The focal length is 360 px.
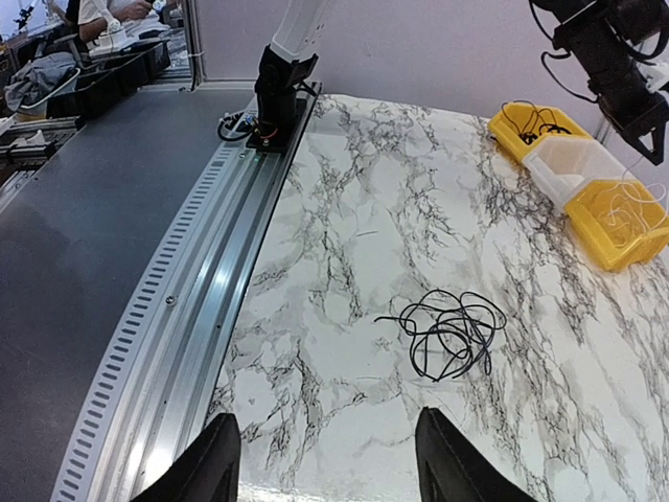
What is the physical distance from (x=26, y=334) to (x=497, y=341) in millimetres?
529

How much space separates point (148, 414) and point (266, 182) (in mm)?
343

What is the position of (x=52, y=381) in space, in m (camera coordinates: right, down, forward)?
(-0.283, 0.137, 0.282)

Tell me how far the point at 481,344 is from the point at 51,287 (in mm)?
505

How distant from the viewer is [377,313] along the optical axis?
361mm

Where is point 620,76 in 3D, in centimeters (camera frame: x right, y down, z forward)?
(30.7, -17.9, 25.9)

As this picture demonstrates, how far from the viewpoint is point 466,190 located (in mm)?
511

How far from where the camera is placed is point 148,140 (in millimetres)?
587

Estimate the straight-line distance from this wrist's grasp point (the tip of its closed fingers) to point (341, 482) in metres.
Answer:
0.205

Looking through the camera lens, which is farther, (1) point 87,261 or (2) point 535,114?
(2) point 535,114

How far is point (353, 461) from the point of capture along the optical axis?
0.851 feet

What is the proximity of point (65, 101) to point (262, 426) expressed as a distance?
0.779 meters

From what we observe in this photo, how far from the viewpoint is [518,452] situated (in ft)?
0.847

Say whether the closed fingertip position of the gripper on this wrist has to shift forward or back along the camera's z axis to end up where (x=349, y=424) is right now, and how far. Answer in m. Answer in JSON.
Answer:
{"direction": "forward", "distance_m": 0.188}

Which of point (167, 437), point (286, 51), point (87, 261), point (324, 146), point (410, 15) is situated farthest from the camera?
point (410, 15)

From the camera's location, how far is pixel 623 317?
1.170 ft

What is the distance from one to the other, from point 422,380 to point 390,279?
4.72 inches

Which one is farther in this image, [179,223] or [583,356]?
[179,223]

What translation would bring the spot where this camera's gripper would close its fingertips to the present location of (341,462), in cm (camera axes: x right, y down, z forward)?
(1.1, 12.2, 16.5)

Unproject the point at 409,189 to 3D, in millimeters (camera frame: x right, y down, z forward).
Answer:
(119, -84, 505)

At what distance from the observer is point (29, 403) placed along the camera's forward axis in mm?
260

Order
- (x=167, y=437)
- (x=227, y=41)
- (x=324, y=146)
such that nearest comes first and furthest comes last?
1. (x=167, y=437)
2. (x=324, y=146)
3. (x=227, y=41)

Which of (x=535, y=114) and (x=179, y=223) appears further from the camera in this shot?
(x=535, y=114)

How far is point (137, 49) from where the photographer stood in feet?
2.668

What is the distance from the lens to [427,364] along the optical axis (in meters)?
0.321

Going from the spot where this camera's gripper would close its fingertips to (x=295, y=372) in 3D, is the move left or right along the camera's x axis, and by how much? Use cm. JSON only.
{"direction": "left", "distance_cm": 2.9}

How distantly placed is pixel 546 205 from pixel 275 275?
43.5cm
